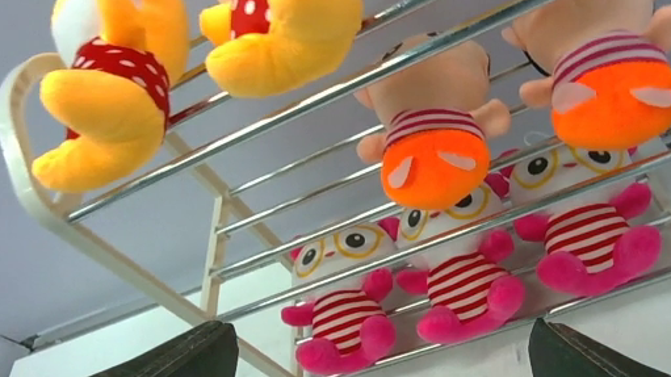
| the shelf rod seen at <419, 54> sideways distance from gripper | 0.9 inches to the right. |
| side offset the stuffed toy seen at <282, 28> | 2.0 inches to the left. |
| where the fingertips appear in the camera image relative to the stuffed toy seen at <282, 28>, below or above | Below. |
